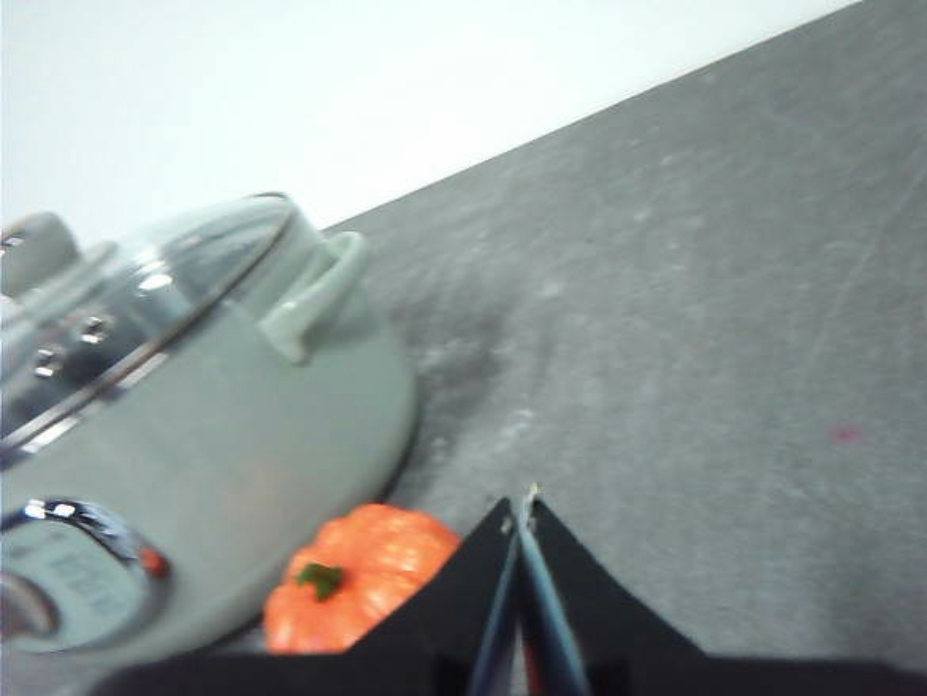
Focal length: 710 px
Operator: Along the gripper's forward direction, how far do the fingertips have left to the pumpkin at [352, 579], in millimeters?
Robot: ~102 mm
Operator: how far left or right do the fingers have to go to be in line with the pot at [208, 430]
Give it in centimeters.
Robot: 12.8 cm left
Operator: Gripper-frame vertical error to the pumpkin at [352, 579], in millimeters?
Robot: 90 mm down
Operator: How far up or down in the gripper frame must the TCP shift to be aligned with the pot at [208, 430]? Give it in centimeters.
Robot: 5.4 cm down
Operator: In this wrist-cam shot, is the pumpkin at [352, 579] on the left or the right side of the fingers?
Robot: left
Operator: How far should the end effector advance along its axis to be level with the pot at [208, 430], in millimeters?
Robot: ~152 mm
